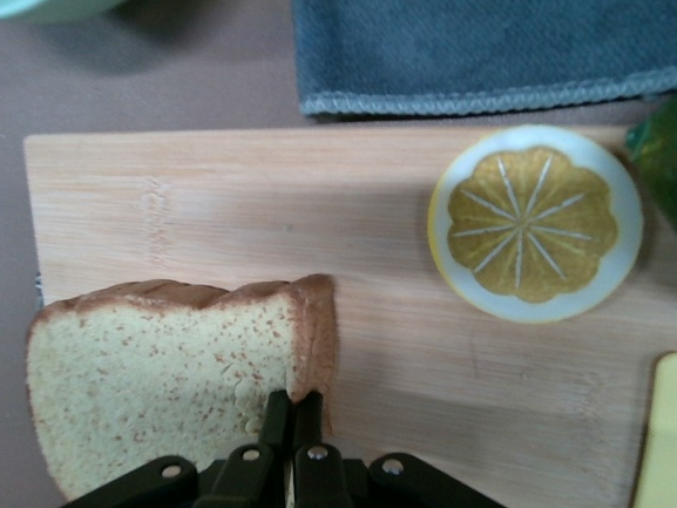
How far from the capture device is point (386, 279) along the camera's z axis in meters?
0.155

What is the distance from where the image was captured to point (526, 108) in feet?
0.472

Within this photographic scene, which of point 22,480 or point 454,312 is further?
point 22,480

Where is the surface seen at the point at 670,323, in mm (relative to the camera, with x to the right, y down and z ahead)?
(96, 20, 132)

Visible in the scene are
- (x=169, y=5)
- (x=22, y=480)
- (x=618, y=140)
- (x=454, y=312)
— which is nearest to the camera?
(x=618, y=140)

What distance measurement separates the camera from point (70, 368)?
0.601ft

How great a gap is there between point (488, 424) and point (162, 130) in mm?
166

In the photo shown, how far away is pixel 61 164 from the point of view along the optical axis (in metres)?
0.190

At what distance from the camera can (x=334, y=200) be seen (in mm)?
156

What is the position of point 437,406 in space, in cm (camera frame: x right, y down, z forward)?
(3.4, 5.3, 15.9)

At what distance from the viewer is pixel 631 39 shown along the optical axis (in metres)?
0.128

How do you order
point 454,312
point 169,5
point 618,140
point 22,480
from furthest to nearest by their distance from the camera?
1. point 22,480
2. point 169,5
3. point 454,312
4. point 618,140

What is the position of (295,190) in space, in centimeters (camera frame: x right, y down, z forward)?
(-1.5, -2.2, 16.0)

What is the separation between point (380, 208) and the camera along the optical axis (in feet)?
0.496

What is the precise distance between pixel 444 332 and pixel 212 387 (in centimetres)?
8.3

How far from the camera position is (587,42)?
0.131 m

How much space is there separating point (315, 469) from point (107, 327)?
0.349 feet

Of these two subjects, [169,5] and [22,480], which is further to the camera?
[22,480]

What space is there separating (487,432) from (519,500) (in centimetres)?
2.7

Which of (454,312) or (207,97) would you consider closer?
(454,312)

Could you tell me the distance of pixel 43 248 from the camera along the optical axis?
0.203 metres

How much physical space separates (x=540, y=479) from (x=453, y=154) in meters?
0.111

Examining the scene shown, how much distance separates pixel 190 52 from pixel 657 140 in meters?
0.157
